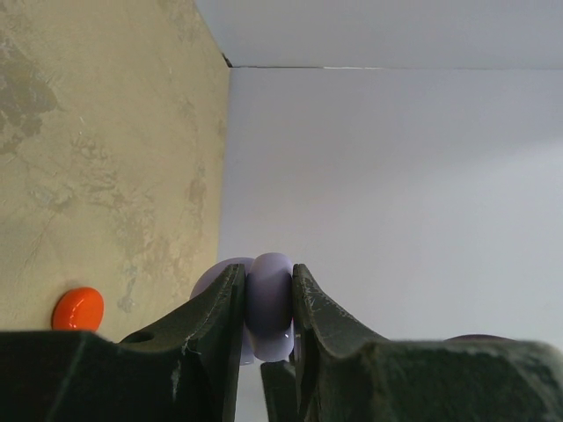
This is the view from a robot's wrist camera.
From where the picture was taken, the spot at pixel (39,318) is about 27.2 centimetres away.
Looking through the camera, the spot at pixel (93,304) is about 30.9 centimetres away.
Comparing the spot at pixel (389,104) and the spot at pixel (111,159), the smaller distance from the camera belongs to the spot at pixel (111,159).
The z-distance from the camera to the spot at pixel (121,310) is 39.0 centimetres.
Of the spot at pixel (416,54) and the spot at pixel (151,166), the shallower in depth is the spot at pixel (151,166).
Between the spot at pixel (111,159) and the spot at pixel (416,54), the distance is 66.3 centimetres.
